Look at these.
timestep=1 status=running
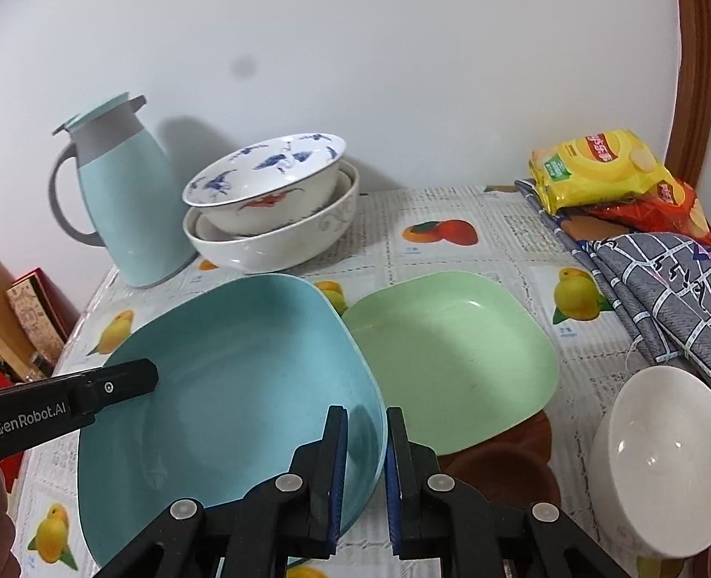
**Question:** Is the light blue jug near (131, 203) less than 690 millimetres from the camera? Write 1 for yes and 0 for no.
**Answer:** 1

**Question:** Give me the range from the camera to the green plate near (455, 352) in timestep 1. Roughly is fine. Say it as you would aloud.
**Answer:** Two hundred fifty millimetres.

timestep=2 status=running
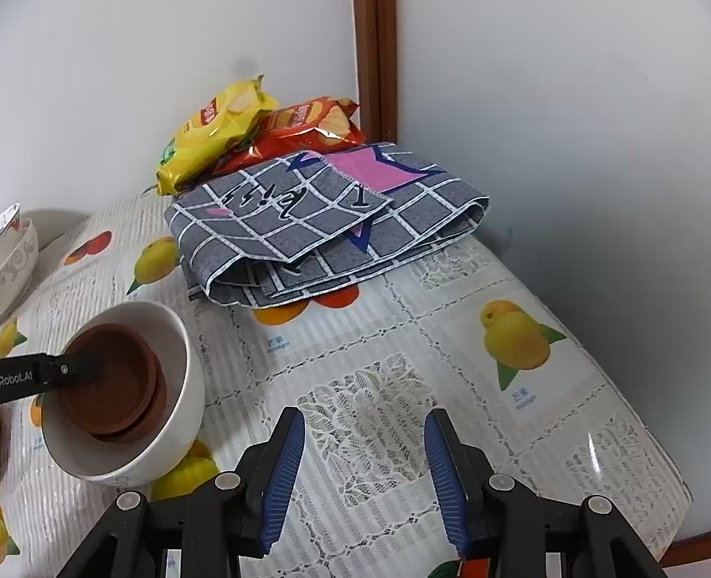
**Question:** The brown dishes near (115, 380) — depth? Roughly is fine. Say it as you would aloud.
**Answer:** One hundred sixty-nine millimetres.

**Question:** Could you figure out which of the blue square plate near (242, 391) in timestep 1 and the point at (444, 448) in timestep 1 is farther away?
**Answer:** The point at (444, 448) in timestep 1.

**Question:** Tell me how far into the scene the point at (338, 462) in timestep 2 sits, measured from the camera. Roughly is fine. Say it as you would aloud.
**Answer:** One hundred seventy-seven millimetres.

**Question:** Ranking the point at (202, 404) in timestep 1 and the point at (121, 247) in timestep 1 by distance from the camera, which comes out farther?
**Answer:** The point at (121, 247) in timestep 1.

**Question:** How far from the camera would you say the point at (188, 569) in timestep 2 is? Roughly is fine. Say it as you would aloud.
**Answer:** Forty-one millimetres.

